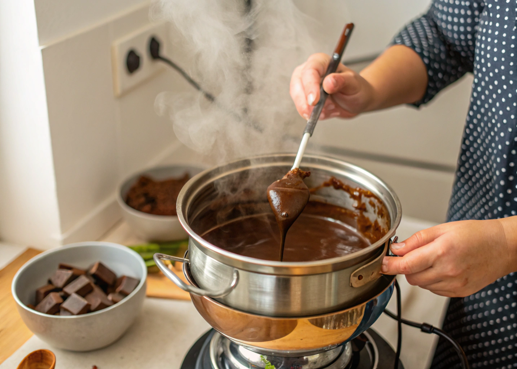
the stainless steel pot near (279, 276) distance from lens - 67.1 cm
the bowl of chopped chocolate near (80, 294) z-depth - 88.1 cm
the copper colored pot near (293, 326) camera depth - 69.7 cm
nearer item, point (104, 101) vs point (502, 128) - point (502, 128)
more distant of point (458, 249) / point (47, 99) - point (47, 99)
the bowl of chopped chocolate near (80, 294) → the stainless steel pot near (279, 276) length - 32.5 cm
